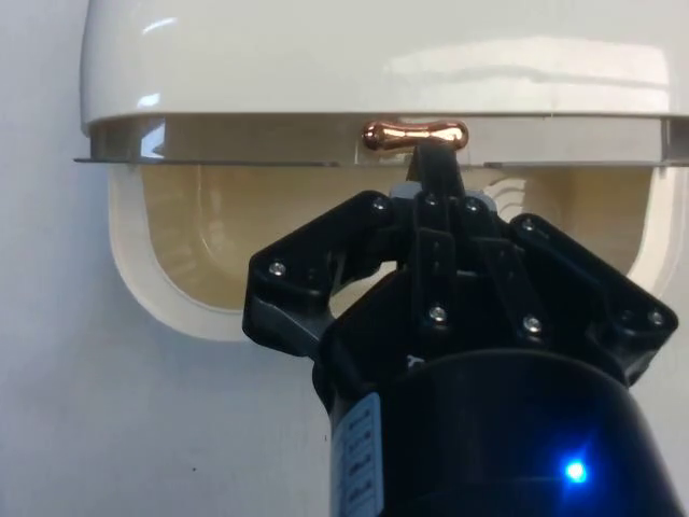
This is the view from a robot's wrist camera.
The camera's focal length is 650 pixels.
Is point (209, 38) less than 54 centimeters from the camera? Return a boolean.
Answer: true
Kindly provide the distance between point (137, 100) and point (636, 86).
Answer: approx. 21.9 centimeters
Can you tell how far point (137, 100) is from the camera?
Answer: approx. 29.0 centimeters
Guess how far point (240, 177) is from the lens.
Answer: approx. 53.2 centimeters
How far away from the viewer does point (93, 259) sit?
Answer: approx. 55.8 centimeters
